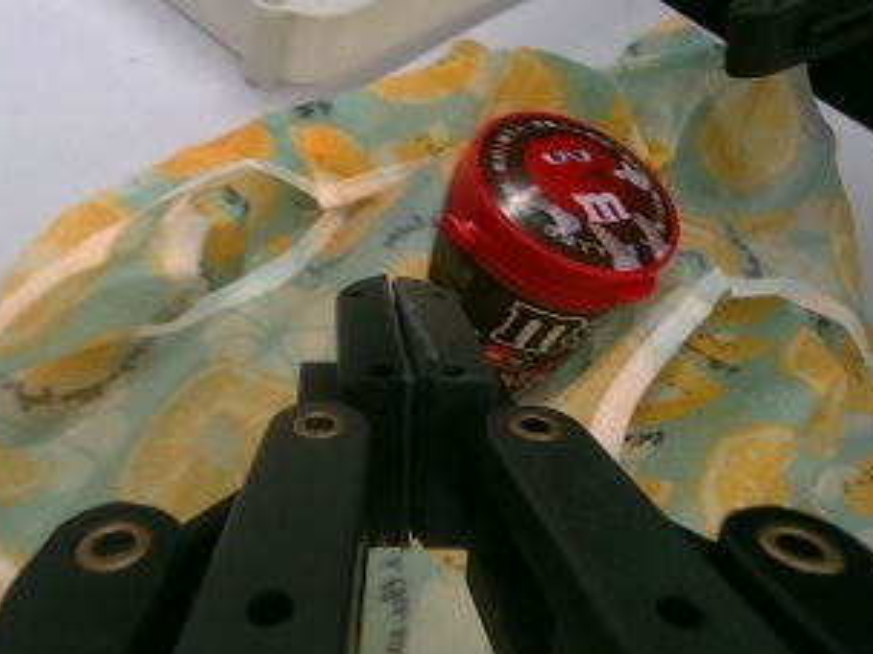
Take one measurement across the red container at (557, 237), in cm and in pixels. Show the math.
Physical size ≈ 6.0 cm
Edge pixels: (473, 141), (608, 313)
Size in the image = √((608 − 473)² + (313 − 141)²) = 219 px
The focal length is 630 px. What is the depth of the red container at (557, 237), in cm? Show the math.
Distance from the camera = focal length × physical size ÷ size in the image = 630 × 6.0 ÷ 219 = 17.3 cm
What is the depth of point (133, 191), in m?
0.15
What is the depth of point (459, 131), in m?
0.23
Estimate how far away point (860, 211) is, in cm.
35.4
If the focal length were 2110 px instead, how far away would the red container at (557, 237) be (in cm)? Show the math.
Distance from the camera = focal length × physical size ÷ size in the image = 2110 × 6.0 ÷ 219 = 57.8 cm
